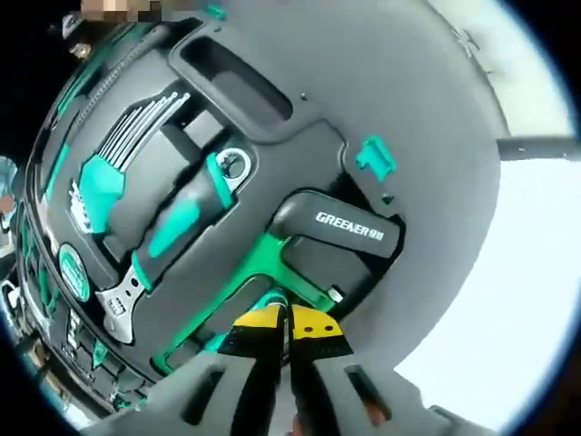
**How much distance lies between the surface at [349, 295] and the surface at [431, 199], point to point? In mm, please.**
152 mm

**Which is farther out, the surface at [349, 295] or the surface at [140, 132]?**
The surface at [349, 295]

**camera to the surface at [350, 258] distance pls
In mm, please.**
127 mm

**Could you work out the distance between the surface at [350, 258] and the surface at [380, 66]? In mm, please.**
210 mm

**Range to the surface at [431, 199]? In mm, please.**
177 mm

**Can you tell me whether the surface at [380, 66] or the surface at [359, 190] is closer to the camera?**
The surface at [359, 190]

